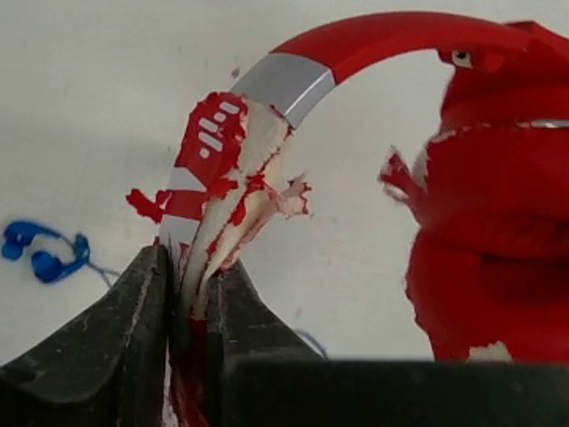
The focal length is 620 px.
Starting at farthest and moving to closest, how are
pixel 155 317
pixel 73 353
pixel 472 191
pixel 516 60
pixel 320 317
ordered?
pixel 320 317, pixel 472 191, pixel 516 60, pixel 155 317, pixel 73 353

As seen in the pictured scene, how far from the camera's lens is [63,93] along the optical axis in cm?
34.7

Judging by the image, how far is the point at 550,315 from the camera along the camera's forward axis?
0.187 meters

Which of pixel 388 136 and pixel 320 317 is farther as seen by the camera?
pixel 388 136

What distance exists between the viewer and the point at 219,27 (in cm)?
38.4

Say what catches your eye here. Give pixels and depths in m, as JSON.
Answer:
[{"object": "headband", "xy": [353, 48], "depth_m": 0.133}, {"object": "plug", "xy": [46, 260], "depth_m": 0.335}]

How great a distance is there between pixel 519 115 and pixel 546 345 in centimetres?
6.8

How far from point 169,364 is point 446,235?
108 mm

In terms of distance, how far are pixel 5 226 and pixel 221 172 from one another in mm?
251

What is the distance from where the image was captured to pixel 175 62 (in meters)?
0.373

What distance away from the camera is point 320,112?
1.332 feet

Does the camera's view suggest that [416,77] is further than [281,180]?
Yes

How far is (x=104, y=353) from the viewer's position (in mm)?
83

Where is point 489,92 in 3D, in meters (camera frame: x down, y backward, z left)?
(-0.033, -0.173, -0.055)

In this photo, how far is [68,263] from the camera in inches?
13.50

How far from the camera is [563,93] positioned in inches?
6.46

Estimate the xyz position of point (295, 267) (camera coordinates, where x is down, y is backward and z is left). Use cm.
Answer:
(3.3, -39.4, -0.6)
